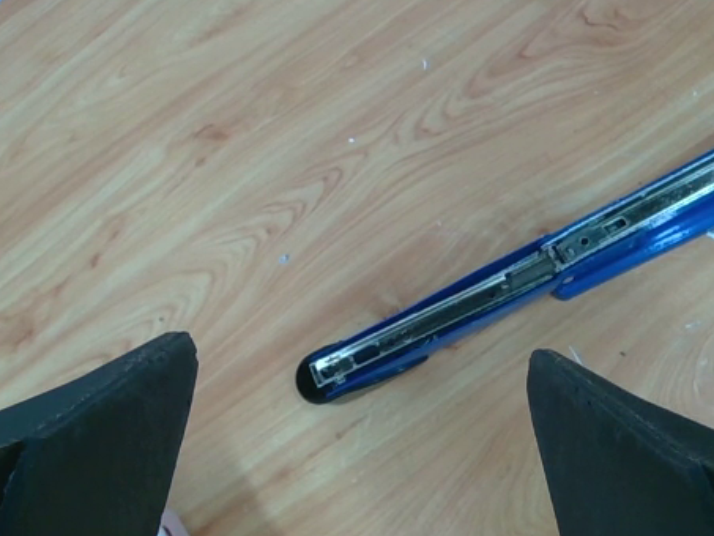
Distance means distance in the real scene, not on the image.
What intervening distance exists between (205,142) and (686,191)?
28.5 centimetres

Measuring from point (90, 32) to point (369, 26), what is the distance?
0.729ft

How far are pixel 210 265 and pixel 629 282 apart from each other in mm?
239

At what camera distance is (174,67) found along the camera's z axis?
1.423 ft

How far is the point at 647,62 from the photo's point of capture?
1.117ft

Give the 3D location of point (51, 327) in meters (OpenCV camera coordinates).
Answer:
(-0.202, 0.039, 0.401)

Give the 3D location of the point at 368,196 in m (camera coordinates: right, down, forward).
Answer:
(0.006, -0.042, 0.365)

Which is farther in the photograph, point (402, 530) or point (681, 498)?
point (402, 530)

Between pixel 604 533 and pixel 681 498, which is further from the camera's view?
pixel 604 533

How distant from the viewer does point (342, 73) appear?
39.4 centimetres

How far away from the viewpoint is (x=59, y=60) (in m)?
0.466

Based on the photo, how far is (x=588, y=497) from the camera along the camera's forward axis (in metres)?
0.108

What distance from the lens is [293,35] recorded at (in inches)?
16.25

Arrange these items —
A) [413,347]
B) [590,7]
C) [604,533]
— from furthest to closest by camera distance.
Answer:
[590,7], [413,347], [604,533]

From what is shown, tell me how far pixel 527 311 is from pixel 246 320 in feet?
0.524

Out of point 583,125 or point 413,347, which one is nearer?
point 413,347

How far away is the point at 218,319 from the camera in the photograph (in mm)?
369

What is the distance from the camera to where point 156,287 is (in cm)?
38.7

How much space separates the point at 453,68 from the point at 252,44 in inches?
5.53

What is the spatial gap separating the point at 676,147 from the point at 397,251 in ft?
0.514

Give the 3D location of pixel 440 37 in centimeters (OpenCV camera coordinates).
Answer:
(5.1, -14.2, 38.2)

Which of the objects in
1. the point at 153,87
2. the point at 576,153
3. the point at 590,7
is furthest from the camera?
the point at 153,87

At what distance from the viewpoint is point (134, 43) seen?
450mm
